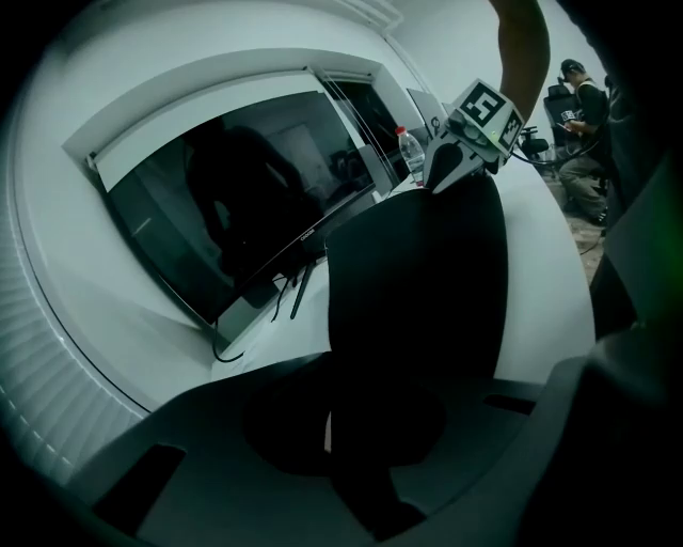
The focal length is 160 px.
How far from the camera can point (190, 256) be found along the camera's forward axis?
25.4 centimetres

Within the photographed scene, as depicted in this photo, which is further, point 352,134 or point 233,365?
point 352,134

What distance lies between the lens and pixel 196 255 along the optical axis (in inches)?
10.30

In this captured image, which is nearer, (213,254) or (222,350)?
(213,254)

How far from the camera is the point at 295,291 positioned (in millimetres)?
438

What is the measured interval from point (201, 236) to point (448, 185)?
46.0 cm

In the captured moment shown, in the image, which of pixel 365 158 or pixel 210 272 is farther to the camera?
pixel 365 158

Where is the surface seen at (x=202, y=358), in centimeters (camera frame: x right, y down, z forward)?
(-44.8, 27.5, 38.9)

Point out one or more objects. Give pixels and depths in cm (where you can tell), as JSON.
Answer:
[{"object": "dark monitor", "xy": [235, 203], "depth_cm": 29.0}, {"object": "mat", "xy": [416, 278]}]

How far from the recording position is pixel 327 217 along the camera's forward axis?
0.43m

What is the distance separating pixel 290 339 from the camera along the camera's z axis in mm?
289

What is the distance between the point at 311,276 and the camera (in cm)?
46.9

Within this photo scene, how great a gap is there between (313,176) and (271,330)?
39.9cm

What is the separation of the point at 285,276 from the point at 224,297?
0.642 ft

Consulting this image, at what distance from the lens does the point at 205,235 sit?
0.27m

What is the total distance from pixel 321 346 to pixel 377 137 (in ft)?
5.30

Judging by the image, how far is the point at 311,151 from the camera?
360 millimetres

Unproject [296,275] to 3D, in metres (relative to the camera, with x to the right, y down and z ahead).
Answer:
(-0.138, 0.004, 0.491)
